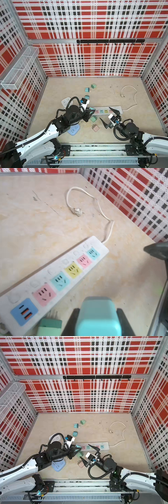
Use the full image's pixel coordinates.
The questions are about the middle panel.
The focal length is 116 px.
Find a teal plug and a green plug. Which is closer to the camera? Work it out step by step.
Teal plug: pixel (98, 324), depth ≈ 6.3 cm
Green plug: pixel (47, 333), depth ≈ 21.2 cm
Depths: 6.3 < 21.2
Closer: teal plug
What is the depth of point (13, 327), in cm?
19.6
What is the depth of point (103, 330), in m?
0.063
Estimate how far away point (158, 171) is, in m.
0.530
